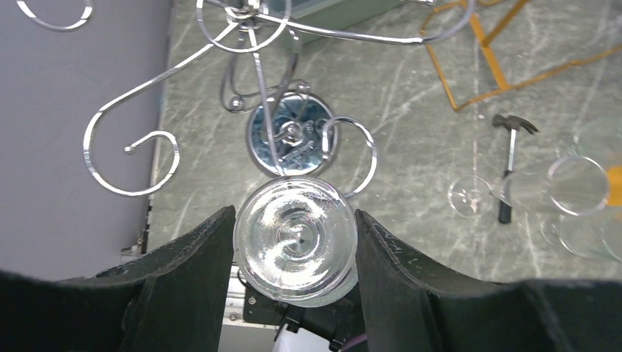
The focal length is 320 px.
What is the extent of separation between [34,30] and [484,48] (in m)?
0.557

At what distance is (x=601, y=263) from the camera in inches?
18.62

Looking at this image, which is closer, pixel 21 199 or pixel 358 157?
pixel 21 199

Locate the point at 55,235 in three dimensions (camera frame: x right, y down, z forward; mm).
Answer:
(-291, 65, 357)

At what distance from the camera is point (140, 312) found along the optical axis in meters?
0.062

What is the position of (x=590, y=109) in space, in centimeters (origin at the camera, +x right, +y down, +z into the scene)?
(44.5, -10.9, 49.7)

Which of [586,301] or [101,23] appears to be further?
[101,23]

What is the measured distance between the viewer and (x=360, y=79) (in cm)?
51.3

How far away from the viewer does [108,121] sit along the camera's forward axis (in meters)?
0.427

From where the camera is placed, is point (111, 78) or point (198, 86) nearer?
point (111, 78)

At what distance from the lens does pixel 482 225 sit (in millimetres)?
483

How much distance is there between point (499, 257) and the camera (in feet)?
1.567

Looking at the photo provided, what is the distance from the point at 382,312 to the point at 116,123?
1.567 feet

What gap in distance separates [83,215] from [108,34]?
24.0 centimetres

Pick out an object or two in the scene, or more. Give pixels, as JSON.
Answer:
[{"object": "wine glass", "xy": [295, 238]}, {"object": "silver wire rack", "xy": [290, 136]}]

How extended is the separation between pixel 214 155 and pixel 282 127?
0.390 ft

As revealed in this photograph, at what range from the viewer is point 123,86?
17.87 inches

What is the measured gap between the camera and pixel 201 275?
3.73 inches
